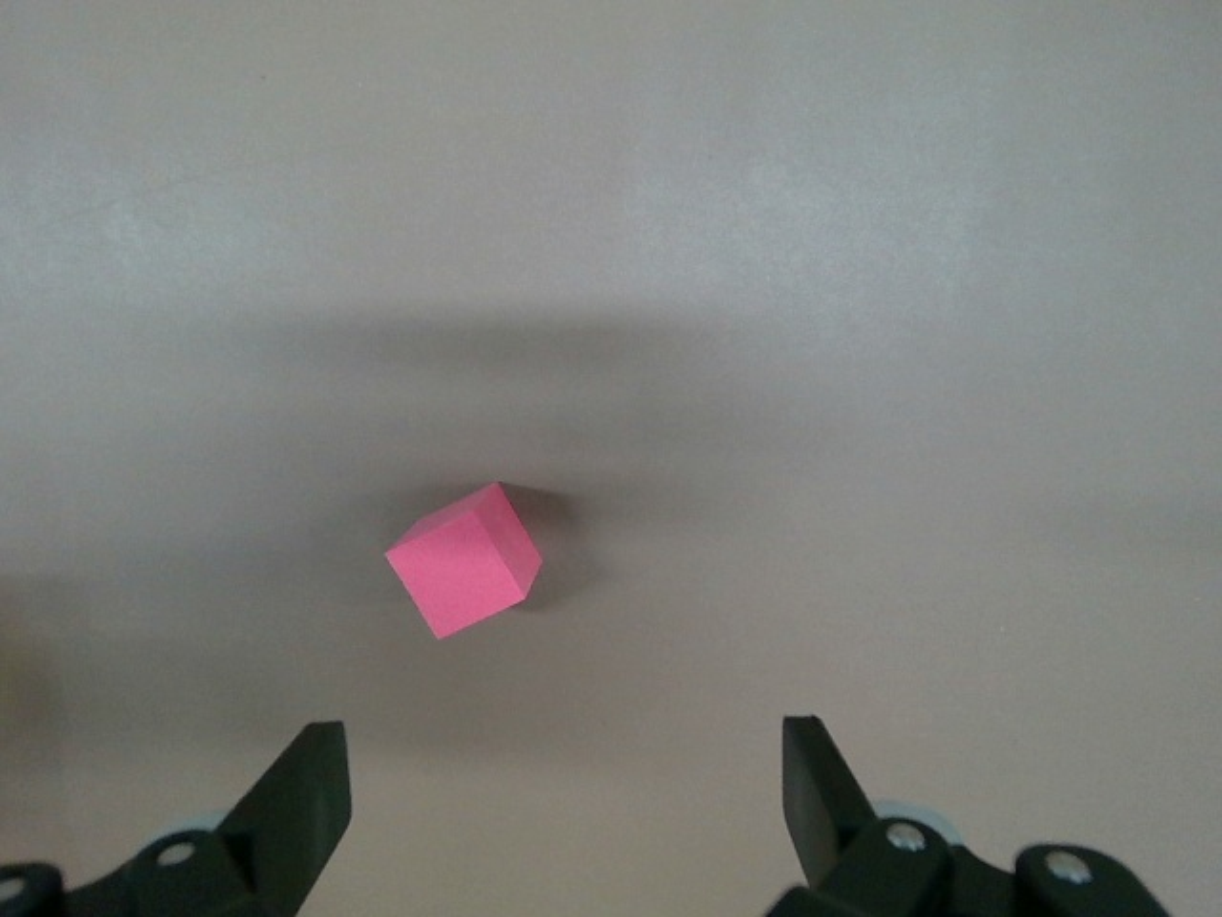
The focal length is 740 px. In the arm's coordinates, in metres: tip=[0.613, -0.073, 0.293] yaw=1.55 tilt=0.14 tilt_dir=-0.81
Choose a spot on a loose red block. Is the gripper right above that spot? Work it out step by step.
Loose red block: at (464, 558)
Going straight down, the gripper lands at: (643, 454)
Error right in the picture ≈ -0.097 m
Error up in the picture ≈ -0.048 m
Picture right, in the arm's axes = (cos(yaw), sin(yaw)) = (cos(1.55), sin(1.55)) = (0.021, 1.000)
Picture up, in the arm's axes = (-sin(yaw), cos(yaw)) = (-1.000, 0.021)
Move = error right × picture right + error up × picture up = -0.097 × (0.021, 1.000) + (-0.048) × (-1.000, 0.021) = (0.046, -0.098) m
Target = tip + move = (0.613, -0.073) + (0.046, -0.098) = (0.659, -0.171) m
Length of the move = √(0.046² + (-0.098)²) = 0.108 m
Lined up (within 0.02 m)? 0.108 ≥ 0.02, so no
